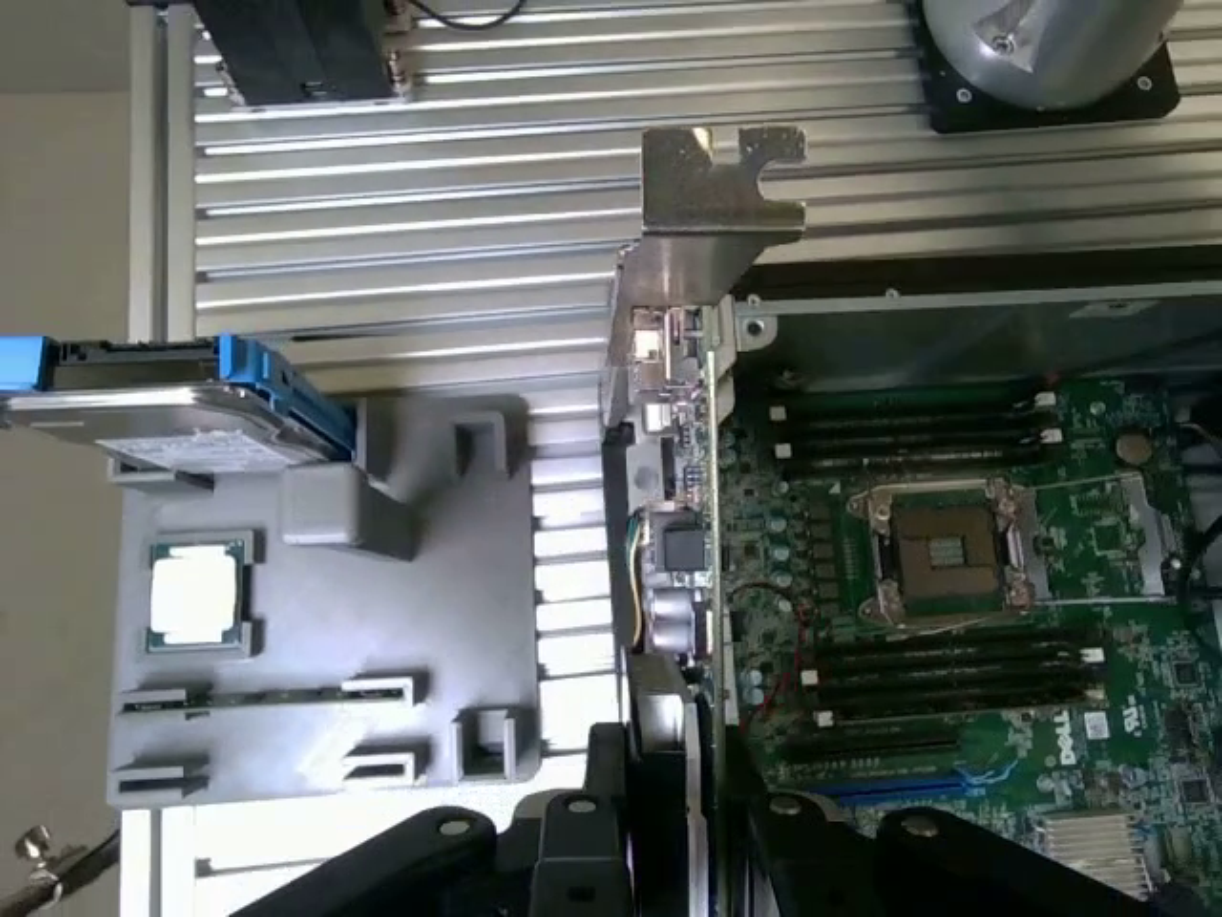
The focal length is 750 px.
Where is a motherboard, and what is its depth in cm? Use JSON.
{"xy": [965, 639], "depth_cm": 39.2}
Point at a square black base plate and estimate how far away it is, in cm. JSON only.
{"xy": [961, 109], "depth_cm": 46.9}
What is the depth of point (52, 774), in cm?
122.7
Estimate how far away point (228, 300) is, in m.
0.43
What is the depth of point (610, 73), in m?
0.47
